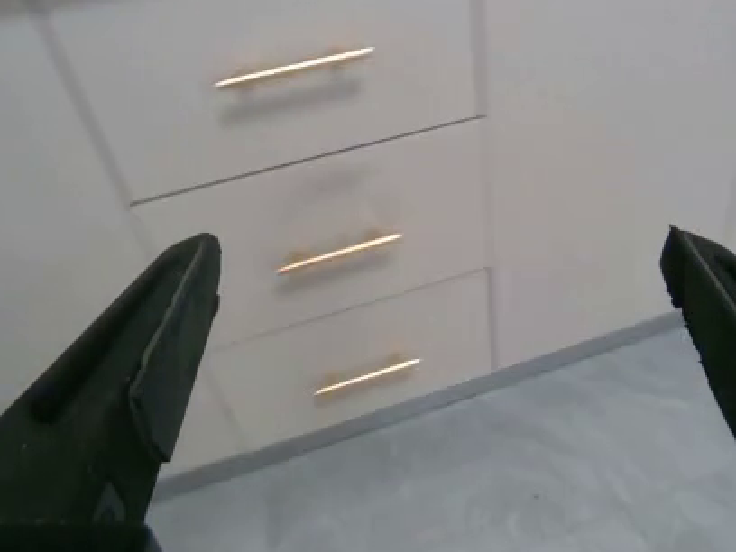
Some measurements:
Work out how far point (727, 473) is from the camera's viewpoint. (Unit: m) Maybe 0.843 m.
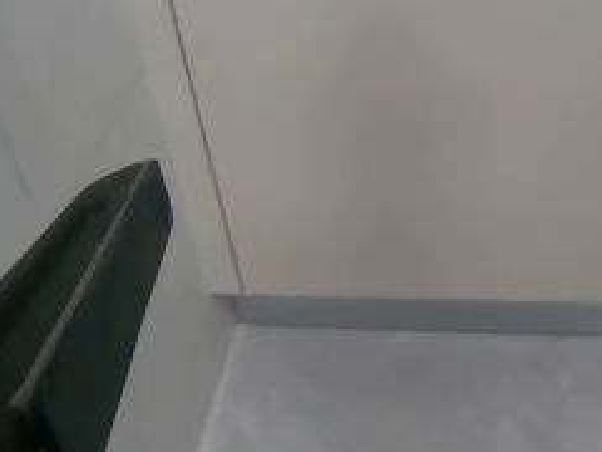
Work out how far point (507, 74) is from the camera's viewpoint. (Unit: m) Maybe 0.631 m.
